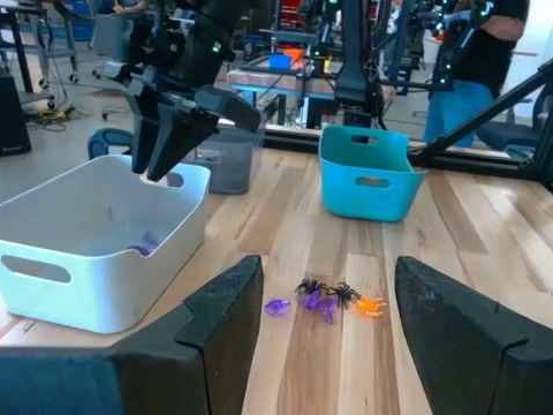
Question: What's the extra depth of the spot at (510, 306) beyond the spot at (211, 104)? Use m.
Answer: 0.063 m

Question: What's the extra depth of the spot at (40, 150) beyond the spot at (129, 306)? Use m.
Answer: 2.839 m

Question: What's the extra depth of the spot at (67, 167) beyond the spot at (398, 249)? Use m.
Answer: 2.408 m

Question: please estimate depth for the spot at (379, 173)
Use m.
Answer: 0.461 m

